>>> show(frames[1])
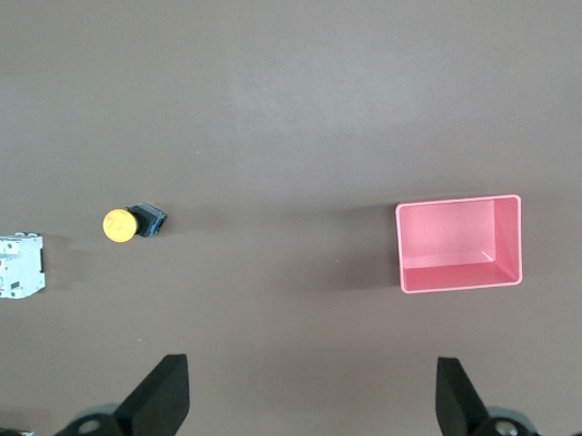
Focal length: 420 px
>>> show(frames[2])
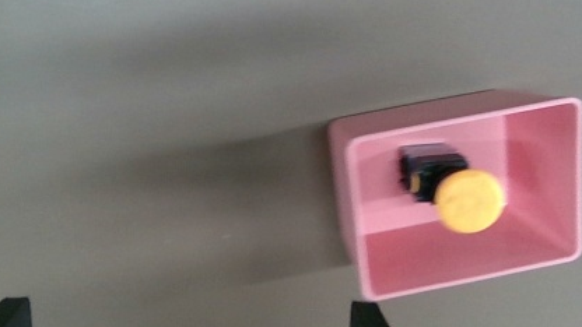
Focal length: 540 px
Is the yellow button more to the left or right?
Right.
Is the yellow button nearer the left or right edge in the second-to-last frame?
Left.
